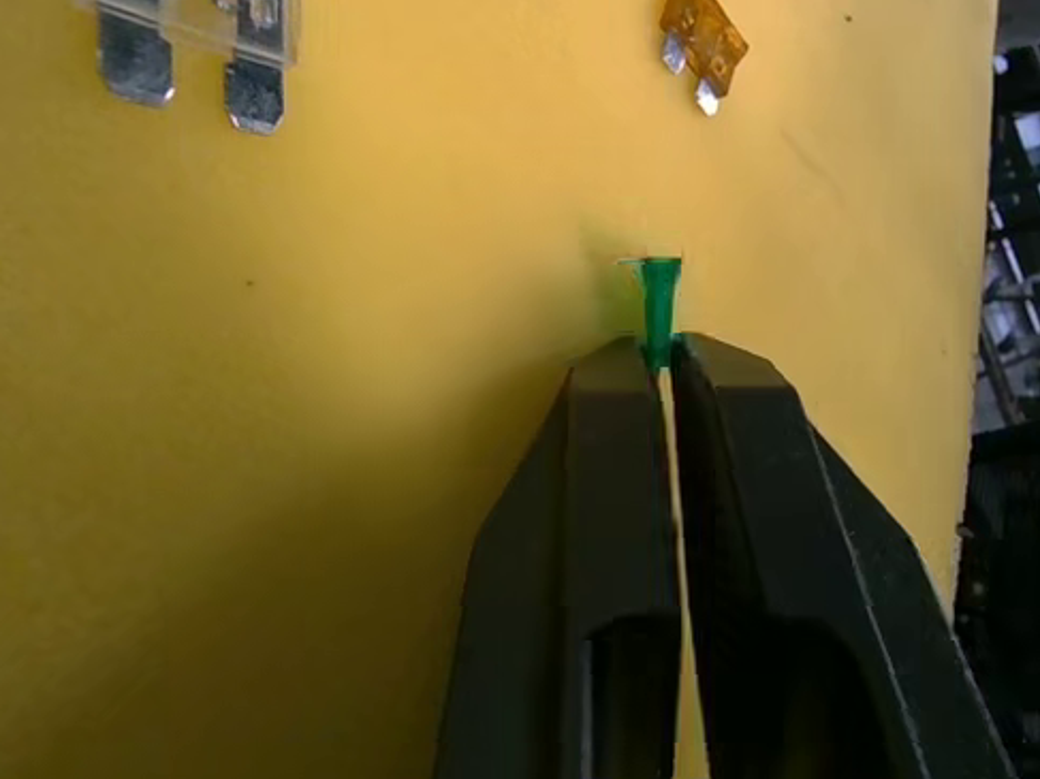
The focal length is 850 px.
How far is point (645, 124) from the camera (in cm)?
11.8
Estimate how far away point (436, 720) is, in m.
0.071
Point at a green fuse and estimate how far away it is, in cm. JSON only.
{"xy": [660, 272], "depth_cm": 10.0}
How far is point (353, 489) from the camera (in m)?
0.070
